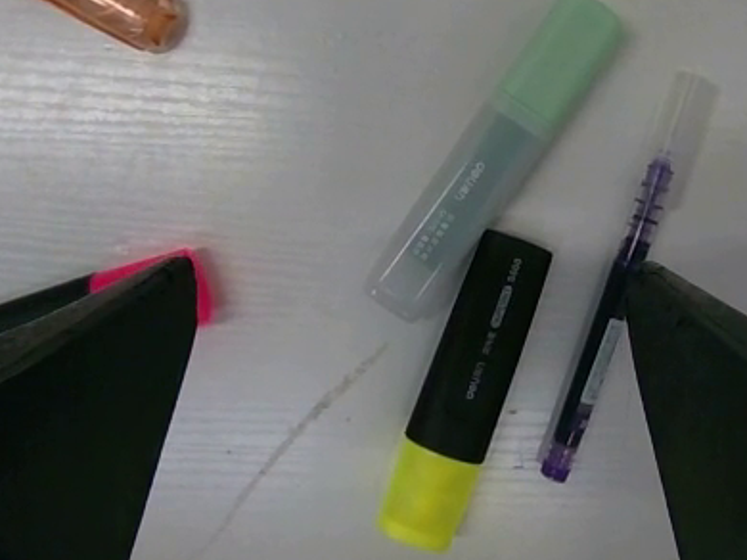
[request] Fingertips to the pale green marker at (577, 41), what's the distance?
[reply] 4.5 inches
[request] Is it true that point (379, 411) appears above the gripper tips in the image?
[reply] no
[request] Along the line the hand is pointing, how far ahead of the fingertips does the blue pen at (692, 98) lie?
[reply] 4.0 inches
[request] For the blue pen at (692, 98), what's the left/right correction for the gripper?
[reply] 3.5 inches to the right
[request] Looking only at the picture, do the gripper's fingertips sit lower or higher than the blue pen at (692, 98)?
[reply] lower
